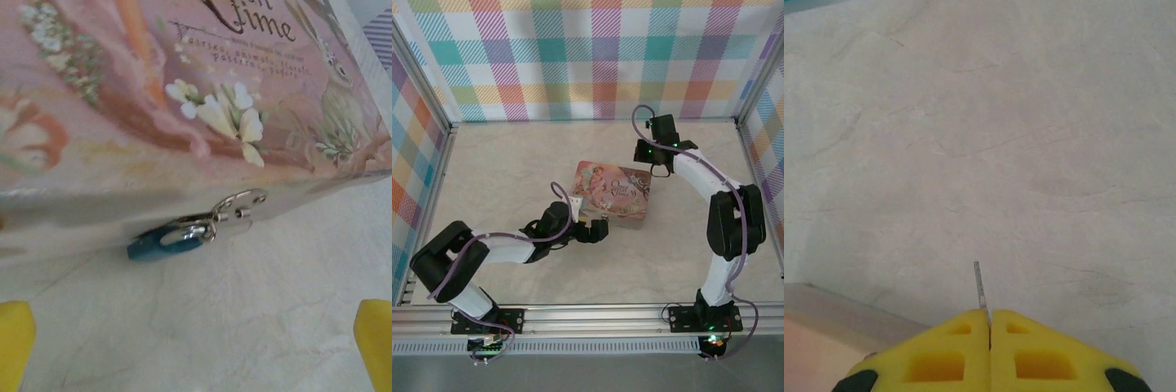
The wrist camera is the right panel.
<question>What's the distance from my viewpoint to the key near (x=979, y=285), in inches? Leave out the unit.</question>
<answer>9.1</answer>
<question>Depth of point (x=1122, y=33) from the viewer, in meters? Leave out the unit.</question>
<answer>0.243</answer>
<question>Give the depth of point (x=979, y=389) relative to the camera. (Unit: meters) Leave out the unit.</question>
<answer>0.059</answer>
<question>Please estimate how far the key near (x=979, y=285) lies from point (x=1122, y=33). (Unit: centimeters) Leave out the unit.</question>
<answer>19.3</answer>
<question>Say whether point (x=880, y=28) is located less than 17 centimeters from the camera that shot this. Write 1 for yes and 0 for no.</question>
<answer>0</answer>
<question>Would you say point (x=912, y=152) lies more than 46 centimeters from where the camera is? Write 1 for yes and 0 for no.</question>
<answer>0</answer>
